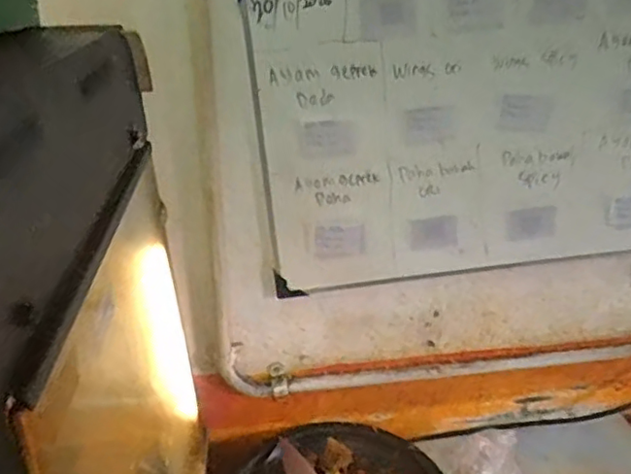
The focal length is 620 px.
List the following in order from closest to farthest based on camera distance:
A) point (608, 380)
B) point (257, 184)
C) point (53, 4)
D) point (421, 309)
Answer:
point (53, 4)
point (257, 184)
point (421, 309)
point (608, 380)

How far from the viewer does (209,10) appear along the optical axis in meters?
0.63

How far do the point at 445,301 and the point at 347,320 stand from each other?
0.14 metres

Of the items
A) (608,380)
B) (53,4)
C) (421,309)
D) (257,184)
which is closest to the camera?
(53,4)

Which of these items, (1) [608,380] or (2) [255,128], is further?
(1) [608,380]

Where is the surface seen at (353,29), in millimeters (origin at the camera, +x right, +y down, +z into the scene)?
(41, -221, 657)

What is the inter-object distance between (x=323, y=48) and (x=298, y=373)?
432mm

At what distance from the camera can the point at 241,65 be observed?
0.66 m

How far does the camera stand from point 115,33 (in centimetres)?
42.8

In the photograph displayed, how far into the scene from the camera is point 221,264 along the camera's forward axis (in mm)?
767

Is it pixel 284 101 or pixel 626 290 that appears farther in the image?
pixel 626 290

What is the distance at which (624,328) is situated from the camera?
0.89 metres

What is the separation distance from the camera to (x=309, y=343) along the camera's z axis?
0.83 m

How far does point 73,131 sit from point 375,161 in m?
0.41

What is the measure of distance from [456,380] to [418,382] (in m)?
0.05

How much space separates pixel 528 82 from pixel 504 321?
0.33 m

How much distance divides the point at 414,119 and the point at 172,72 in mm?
274

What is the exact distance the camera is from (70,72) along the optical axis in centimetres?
38.7

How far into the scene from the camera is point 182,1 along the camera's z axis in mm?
628

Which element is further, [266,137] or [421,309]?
[421,309]

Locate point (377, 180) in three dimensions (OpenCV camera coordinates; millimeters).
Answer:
(74, -68, 736)

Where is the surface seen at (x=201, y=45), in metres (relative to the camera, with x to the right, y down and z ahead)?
(-0.120, -0.201, 0.651)

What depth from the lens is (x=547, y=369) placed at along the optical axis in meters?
0.88
